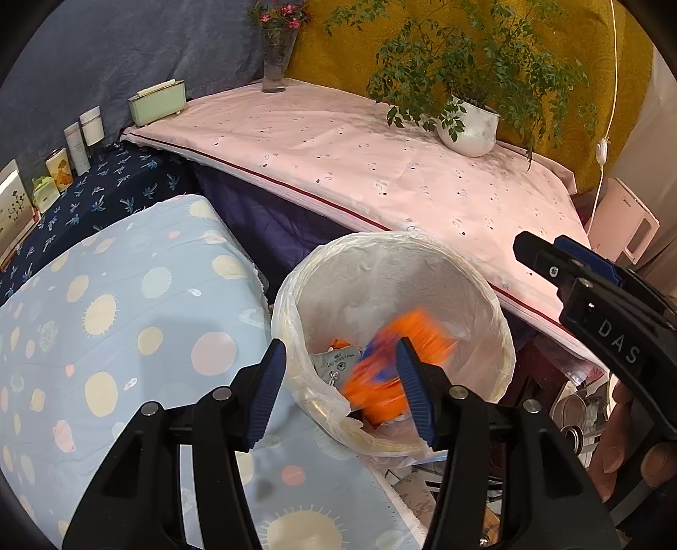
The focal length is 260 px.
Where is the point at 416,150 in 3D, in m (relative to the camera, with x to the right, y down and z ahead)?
(0.168, -0.271, 0.506)

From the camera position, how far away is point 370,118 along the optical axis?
62.1cm

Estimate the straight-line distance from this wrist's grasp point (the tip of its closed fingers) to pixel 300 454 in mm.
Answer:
126

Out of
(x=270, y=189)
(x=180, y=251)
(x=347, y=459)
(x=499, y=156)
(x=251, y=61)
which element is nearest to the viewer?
(x=347, y=459)

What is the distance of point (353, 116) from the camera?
24.44 inches

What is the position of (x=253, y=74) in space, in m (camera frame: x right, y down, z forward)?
(-0.390, -0.910, 0.873)

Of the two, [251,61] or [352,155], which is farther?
[251,61]

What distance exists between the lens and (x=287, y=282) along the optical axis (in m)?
0.256

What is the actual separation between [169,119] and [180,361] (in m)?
0.793

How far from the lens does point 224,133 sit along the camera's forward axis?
0.450 meters

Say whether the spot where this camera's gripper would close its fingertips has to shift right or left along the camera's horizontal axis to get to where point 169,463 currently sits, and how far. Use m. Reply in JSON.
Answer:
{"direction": "left", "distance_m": 0.050}

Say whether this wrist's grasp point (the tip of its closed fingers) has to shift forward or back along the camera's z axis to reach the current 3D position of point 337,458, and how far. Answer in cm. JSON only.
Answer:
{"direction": "forward", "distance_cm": 4.7}

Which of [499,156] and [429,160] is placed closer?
[429,160]

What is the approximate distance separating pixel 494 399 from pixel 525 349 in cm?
43.6

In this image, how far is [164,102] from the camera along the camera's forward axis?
54.5 cm

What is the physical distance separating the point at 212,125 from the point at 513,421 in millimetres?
747

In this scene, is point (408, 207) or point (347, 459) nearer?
point (347, 459)

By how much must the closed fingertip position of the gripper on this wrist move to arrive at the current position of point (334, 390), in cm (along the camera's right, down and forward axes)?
(-0.4, 6.6, 8.2)

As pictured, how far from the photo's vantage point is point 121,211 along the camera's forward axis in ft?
1.610

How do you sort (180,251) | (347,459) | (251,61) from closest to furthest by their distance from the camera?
(347,459) → (180,251) → (251,61)

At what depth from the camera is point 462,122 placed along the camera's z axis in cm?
47.7

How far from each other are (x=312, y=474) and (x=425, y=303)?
10.75 inches

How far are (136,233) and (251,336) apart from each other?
10.74 inches

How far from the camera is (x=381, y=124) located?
0.598 meters

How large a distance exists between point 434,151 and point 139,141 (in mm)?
831

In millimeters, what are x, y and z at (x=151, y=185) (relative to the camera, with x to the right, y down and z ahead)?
(-524, -250, 554)

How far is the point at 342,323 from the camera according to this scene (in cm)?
40.5
